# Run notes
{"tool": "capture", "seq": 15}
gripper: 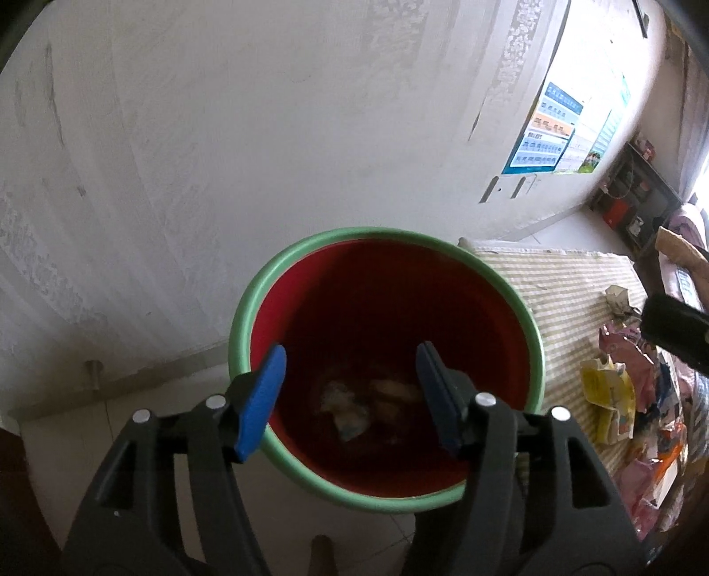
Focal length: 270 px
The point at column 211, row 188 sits 286 millimetres from the camera.
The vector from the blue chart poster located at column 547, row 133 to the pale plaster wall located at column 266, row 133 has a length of 731 millimetres.
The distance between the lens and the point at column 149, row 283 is 333 millimetres.
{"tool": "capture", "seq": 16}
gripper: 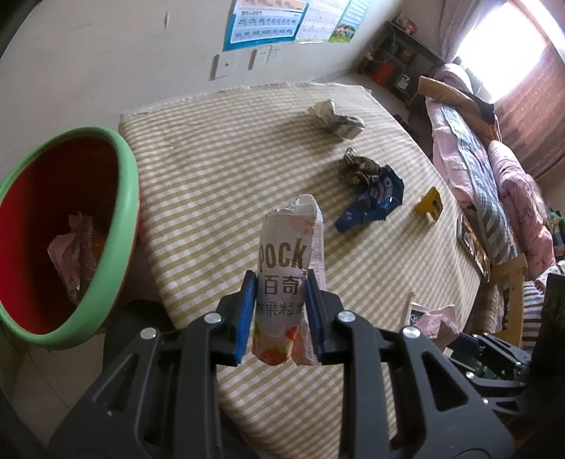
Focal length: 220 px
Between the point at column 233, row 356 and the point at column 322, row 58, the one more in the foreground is the point at column 233, row 356.
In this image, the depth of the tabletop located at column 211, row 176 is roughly 214 millimetres.
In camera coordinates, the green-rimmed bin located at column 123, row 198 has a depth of 135 millimetres.
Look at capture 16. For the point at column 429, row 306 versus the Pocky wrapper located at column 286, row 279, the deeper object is the point at column 429, row 306.
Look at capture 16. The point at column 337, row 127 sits 283 millimetres from the camera.
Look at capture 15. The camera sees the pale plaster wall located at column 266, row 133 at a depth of 268 millimetres.
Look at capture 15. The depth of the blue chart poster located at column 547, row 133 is 529 millimetres.
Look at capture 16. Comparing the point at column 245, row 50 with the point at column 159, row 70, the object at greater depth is the point at column 245, row 50.
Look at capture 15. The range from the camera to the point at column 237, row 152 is 269 millimetres.
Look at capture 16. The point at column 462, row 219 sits 337 millimetres from the camera.
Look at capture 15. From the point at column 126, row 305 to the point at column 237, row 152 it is 314 millimetres.
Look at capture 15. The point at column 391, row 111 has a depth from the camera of 319 millimetres.
